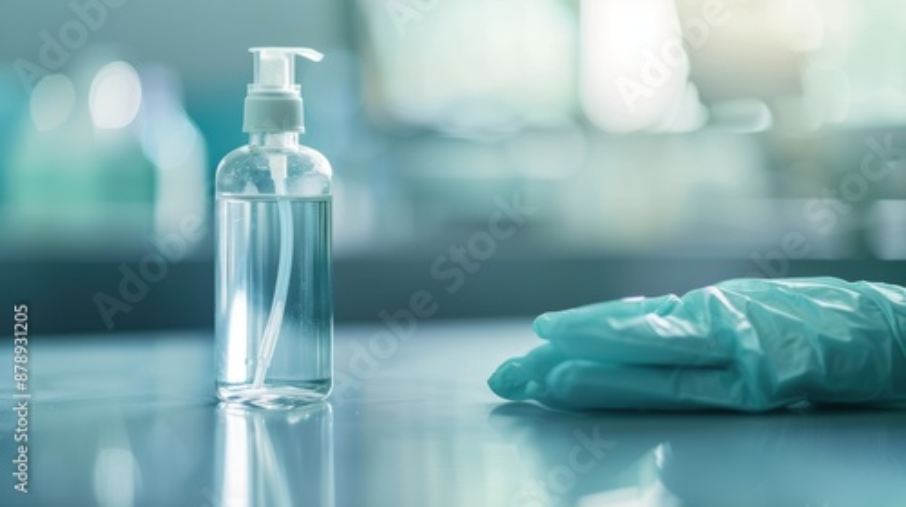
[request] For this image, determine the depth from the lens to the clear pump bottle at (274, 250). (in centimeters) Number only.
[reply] 91.7
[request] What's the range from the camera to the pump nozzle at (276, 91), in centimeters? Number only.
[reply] 90.2
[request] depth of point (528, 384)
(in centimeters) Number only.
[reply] 92.6
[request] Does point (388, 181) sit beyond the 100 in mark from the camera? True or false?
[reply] False.
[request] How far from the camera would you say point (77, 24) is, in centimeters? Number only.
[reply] 129.7
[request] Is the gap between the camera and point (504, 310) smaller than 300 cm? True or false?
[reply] True.
